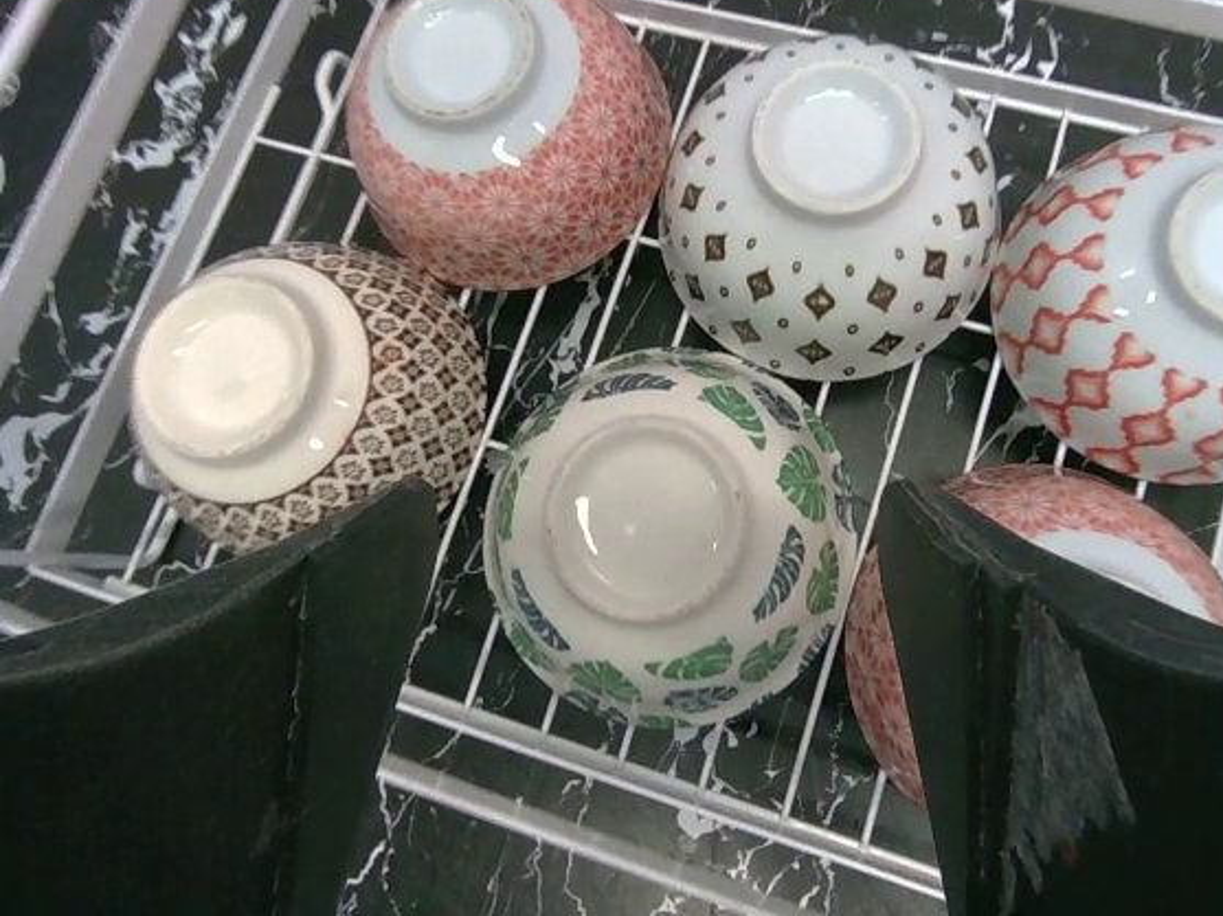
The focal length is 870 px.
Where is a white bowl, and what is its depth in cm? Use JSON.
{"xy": [1193, 277], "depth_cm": 22.8}
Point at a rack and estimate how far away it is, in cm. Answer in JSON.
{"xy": [618, 761], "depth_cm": 31.1}
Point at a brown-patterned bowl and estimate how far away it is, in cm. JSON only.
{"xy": [310, 376], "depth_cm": 24.0}
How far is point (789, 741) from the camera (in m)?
0.309
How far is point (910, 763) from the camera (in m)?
0.240
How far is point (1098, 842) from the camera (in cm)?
7.4
